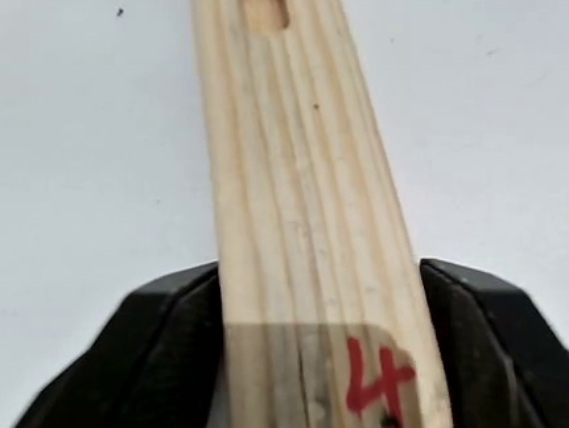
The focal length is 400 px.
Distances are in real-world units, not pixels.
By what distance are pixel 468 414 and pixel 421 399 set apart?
0.42 inches

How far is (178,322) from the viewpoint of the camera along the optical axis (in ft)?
0.251

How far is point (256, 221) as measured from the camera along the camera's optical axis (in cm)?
8.7

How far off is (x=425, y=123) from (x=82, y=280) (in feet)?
0.343

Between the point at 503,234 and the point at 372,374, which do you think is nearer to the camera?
the point at 372,374

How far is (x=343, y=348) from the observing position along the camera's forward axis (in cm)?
7.2

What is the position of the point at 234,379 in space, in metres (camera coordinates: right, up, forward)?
(-0.009, -0.031, 0.074)

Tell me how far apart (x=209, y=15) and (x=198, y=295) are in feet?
0.240

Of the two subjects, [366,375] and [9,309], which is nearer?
[366,375]

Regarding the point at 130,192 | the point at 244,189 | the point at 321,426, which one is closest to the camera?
the point at 321,426

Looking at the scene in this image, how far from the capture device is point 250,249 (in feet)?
0.277

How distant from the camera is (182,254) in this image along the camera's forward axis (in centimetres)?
10.9

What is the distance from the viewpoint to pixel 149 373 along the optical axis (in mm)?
66

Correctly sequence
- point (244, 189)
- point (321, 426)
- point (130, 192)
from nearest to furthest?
point (321, 426)
point (244, 189)
point (130, 192)

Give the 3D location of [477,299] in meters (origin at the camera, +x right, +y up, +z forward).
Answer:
(0.035, -0.016, 0.069)

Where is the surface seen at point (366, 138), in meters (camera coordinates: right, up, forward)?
(0.019, 0.018, 0.095)

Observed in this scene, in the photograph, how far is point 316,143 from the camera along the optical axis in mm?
93

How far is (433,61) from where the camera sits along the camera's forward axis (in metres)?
0.125

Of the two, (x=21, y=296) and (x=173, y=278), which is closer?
(x=173, y=278)

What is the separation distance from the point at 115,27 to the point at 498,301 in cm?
14.3

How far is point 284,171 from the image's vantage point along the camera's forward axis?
91 millimetres

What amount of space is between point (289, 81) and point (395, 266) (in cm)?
5.2

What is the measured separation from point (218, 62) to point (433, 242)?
2.81 inches
